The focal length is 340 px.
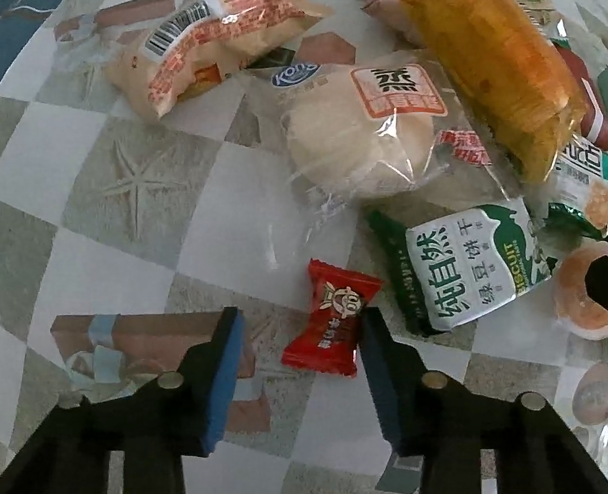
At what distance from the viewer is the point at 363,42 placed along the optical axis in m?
0.160

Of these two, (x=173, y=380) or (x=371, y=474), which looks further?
(x=371, y=474)

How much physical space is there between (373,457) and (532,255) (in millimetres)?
105

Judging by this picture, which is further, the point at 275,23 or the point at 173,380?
the point at 275,23

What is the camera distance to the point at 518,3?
0.091m

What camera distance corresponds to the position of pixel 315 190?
0.466 feet

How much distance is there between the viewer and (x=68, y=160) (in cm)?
13.6

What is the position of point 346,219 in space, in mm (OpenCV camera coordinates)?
(18, -11, 140)

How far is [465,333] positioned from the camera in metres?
0.135

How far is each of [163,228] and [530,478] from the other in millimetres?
147

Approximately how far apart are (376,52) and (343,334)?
0.470ft

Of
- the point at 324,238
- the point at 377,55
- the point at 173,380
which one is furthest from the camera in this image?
the point at 377,55

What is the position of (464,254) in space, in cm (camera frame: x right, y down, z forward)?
(5.9, 0.3, 11.6)

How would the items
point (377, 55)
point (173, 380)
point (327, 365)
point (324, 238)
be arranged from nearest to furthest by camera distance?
point (173, 380)
point (327, 365)
point (324, 238)
point (377, 55)

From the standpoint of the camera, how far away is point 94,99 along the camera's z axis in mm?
143

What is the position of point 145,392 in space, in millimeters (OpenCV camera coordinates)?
(-40, 37, 74)

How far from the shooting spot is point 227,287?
13.2cm

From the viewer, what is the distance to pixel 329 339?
11.9 centimetres

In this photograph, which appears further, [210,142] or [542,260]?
[210,142]

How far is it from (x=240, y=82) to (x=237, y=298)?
10.1 centimetres

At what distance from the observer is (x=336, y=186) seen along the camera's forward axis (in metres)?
0.109

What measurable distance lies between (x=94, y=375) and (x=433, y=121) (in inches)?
6.44

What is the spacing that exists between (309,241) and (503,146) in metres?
0.088
